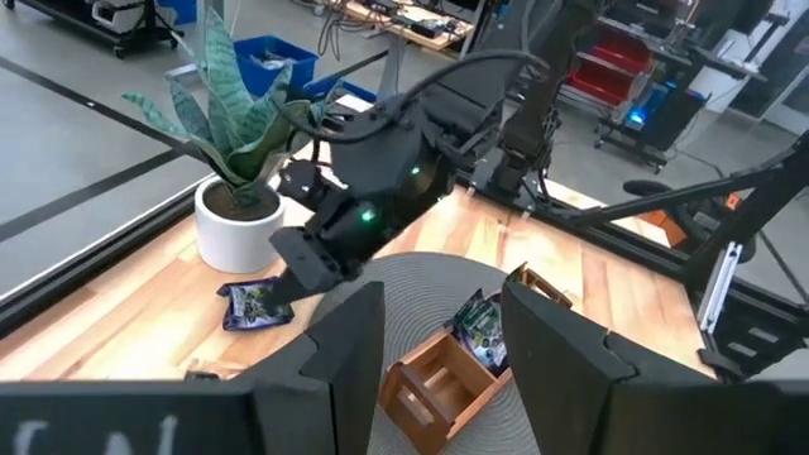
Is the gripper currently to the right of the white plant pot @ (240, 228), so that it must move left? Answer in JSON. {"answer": true}
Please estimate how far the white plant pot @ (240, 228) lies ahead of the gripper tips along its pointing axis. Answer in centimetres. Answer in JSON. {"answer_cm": 30.2}
